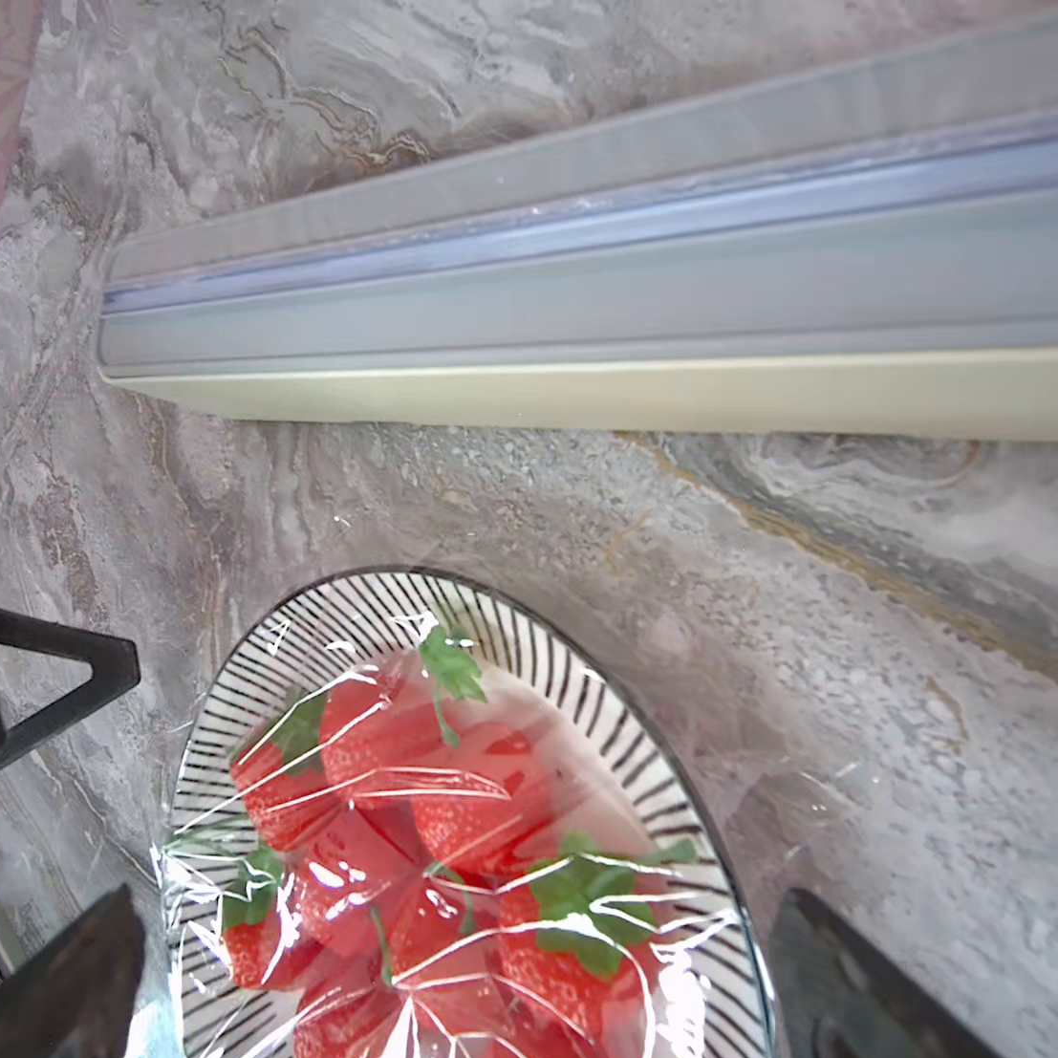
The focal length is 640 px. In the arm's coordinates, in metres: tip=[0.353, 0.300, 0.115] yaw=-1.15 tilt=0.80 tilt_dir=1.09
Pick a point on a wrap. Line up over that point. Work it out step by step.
Wrap: pixel (423, 894)
Going straight down, the gripper lands at: (621, 819)
Offset right in the picture ≈ -0.047 m
Offset up in the picture ≈ -0.020 m
Picture right, in the arm's axes = (cos(yaw), sin(yaw)) = (cos(-1.15), sin(-1.15)) = (0.408, -0.913)
Picture up, in the arm's axes = (-sin(yaw), cos(yaw)) = (0.913, 0.408)
Move = offset right · picture right + offset up · picture up = -0.047 · (0.408, -0.913) + (-0.020) · (0.913, 0.408) = (-0.037, 0.035) m
Goal = tip + move = (0.353, 0.300) + (-0.037, 0.035) = (0.316, 0.335) m
Distance to move = √((-0.037)² + 0.035²) = 0.051 m
Lined up before moving (within 0.02 m)? 0.051 ≥ 0.02, so no
